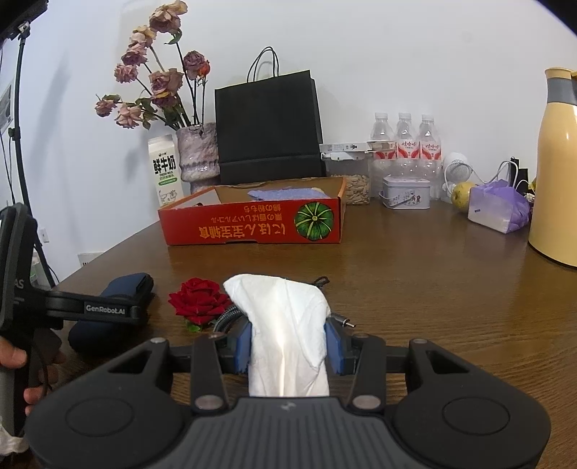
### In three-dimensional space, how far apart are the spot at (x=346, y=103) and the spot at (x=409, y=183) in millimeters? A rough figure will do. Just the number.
276

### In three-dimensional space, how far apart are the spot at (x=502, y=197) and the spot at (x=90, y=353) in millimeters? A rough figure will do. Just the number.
650

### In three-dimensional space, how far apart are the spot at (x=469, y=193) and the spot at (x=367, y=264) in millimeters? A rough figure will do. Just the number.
307

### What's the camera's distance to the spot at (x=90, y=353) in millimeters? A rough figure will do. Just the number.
201

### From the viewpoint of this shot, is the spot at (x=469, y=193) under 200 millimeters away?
No.

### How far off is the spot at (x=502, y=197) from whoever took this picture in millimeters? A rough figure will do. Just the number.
370

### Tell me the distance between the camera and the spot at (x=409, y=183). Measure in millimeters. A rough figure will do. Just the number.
529

